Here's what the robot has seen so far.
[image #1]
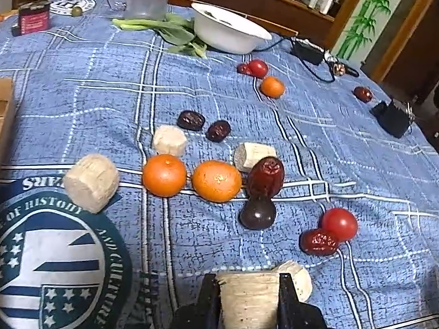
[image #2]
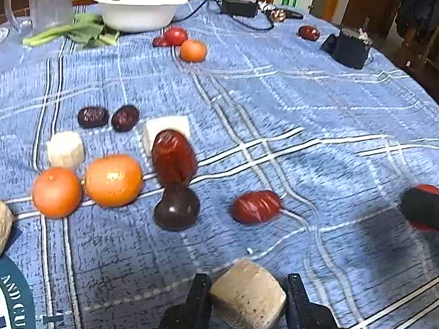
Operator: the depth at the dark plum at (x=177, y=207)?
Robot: I'd say 155 millimeters.
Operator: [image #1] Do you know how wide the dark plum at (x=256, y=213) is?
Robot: It measures about 28 millimeters.
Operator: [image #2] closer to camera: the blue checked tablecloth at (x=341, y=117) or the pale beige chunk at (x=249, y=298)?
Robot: The pale beige chunk, by the look of it.
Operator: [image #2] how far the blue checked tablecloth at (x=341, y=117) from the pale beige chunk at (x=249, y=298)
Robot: I get 248 millimeters.
